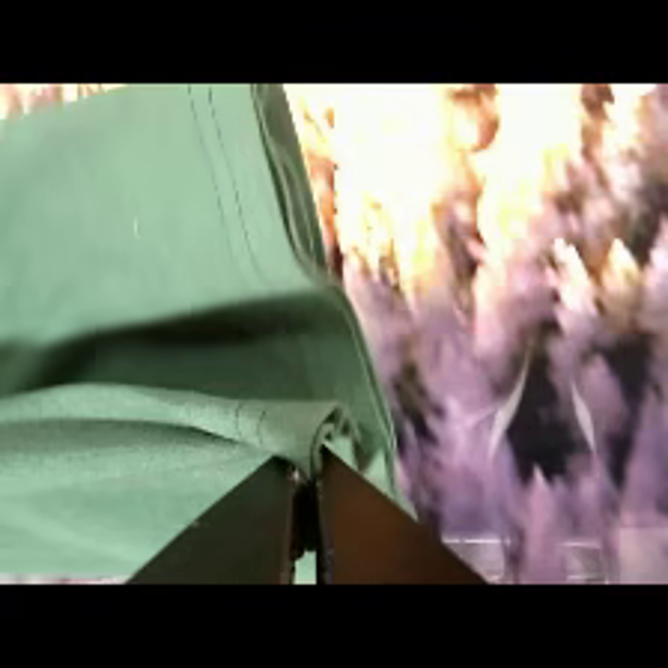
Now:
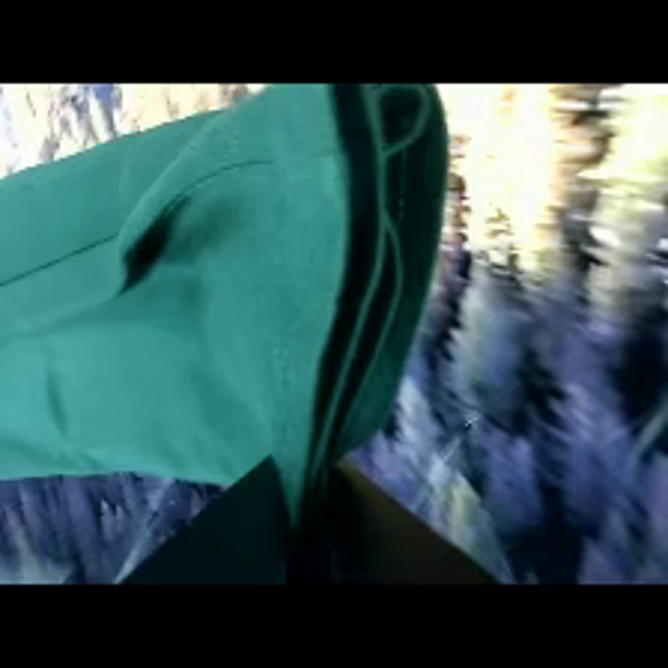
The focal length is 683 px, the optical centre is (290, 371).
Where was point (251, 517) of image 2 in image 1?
on the gripper
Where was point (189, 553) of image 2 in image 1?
on the gripper
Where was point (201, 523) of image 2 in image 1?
on the gripper
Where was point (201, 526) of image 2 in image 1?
on the gripper
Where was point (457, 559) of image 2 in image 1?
on the gripper
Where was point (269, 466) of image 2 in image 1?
on the gripper
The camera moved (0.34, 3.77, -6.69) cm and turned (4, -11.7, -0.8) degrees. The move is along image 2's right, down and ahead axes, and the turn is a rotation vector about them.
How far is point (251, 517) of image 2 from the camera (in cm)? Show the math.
Same point in image 1: it moves with the camera, so can't triangulate
Depth by eye ~ 12.0 cm
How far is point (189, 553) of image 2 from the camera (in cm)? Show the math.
Same point in image 1: it moves with the camera, so can't triangulate
Depth by eye ~ 10.6 cm
